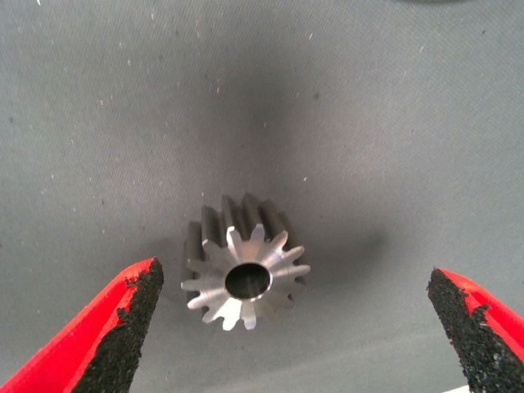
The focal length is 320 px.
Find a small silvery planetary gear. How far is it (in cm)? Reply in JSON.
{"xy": [242, 255], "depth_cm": 9.8}
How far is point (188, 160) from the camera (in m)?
0.107
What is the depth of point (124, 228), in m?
0.113
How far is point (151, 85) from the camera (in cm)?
9.6
